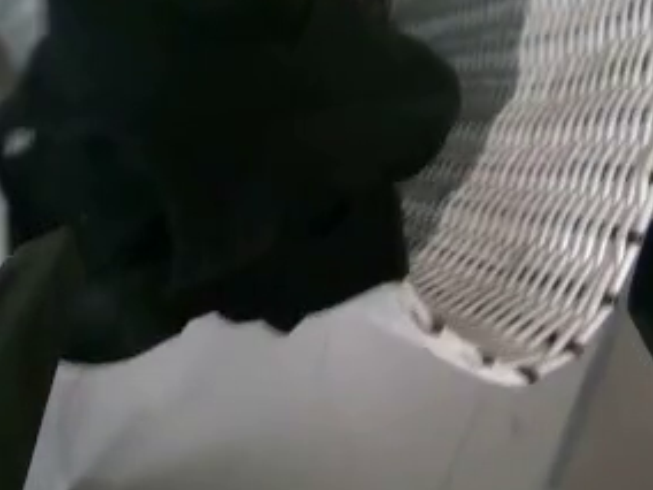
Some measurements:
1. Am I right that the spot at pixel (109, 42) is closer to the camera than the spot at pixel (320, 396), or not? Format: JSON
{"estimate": true}
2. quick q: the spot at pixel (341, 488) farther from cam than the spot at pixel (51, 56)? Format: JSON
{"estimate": true}
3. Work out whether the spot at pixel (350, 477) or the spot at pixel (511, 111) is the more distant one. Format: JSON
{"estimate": "spot at pixel (350, 477)"}
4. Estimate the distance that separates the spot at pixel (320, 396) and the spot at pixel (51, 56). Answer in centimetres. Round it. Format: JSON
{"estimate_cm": 65}
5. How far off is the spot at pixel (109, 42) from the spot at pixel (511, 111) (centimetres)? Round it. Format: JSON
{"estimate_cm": 35}
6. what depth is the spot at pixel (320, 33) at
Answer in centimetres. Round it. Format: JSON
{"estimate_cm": 21}
